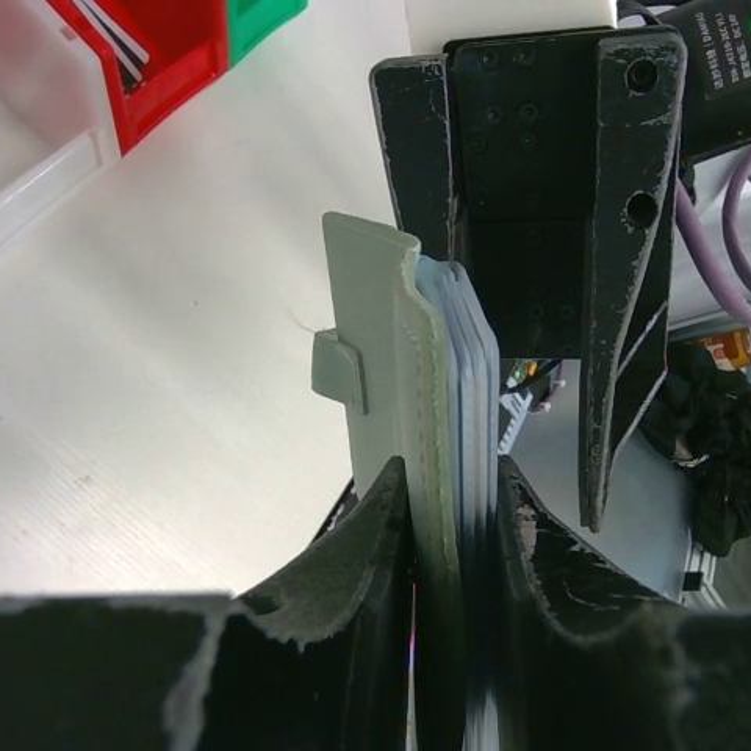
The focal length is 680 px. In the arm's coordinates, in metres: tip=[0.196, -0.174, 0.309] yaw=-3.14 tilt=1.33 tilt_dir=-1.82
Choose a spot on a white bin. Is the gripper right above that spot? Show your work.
White bin: at (5, 58)
Where the gripper would land: (24, 551)
Offset right in the image: about -0.067 m
Offset up in the image: about 0.256 m
Image right, in the arm's axes = (cos(yaw), sin(yaw)) = (cos(-3.14), sin(-3.14)) = (-1.000, -0.002)
Image up, in the arm's axes = (-sin(yaw), cos(yaw)) = (0.002, -1.000)
Move = offset right * image right + offset up * image up = -0.067 * (-1.000, -0.002) + 0.256 * (0.002, -1.000) = (0.068, -0.256) m
Goal = tip + move = (0.196, -0.174) + (0.068, -0.256) = (0.264, -0.430) m
Length of the move = sqrt(0.068^2 + (-0.256)^2) = 0.265 m
Lined up (within 0.02 m)? 0.265 >= 0.02, so no
